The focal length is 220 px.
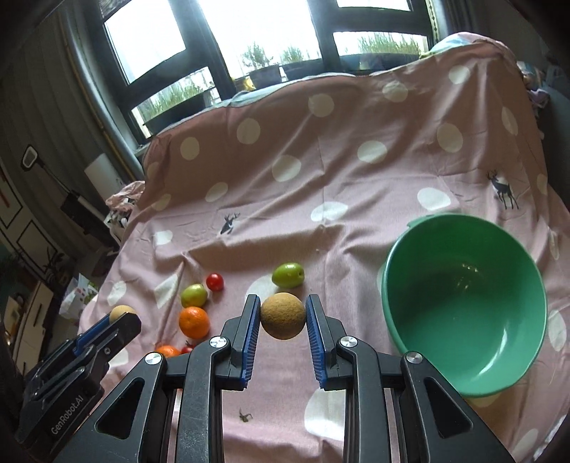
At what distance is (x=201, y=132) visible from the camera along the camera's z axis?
0.536 m

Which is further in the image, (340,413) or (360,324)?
(360,324)

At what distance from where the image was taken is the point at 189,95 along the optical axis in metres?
0.984

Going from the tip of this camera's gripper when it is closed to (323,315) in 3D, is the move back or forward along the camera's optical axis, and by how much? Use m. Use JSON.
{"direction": "back", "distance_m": 0.034}

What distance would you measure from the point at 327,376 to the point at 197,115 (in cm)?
68.2

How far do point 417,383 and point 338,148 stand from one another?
48.6 centimetres

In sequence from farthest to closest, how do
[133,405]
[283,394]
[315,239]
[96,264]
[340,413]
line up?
[96,264] > [315,239] > [283,394] > [340,413] > [133,405]

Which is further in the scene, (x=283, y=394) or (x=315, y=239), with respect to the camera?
(x=315, y=239)

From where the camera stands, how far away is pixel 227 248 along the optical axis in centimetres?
35.5

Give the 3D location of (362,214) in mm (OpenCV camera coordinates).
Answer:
(131, -49, 348)

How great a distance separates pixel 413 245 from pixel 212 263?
310 mm

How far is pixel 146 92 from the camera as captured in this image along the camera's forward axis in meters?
0.861

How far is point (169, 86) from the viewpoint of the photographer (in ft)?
2.961

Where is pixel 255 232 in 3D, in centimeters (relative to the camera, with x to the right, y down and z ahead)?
(-4.8, -2.0, 36.8)

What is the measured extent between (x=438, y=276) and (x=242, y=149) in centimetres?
52.5

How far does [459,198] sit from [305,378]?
0.399 metres

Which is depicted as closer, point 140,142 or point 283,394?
point 283,394

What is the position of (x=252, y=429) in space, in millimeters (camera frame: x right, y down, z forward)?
(-35, 201, 175)

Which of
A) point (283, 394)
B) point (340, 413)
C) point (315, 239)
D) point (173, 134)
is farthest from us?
point (173, 134)

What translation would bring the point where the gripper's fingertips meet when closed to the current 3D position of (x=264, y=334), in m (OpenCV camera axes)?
(-0.027, 0.080, 0.138)

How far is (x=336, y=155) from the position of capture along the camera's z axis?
1.467 feet

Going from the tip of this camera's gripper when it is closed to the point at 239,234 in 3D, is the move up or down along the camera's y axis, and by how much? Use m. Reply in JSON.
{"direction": "up", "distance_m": 0.053}

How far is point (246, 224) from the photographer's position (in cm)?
38.8

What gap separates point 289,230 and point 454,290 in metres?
0.256

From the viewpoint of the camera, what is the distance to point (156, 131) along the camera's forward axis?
1.108 meters

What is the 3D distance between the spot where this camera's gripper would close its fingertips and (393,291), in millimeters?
150

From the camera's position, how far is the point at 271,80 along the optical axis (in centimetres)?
100.4
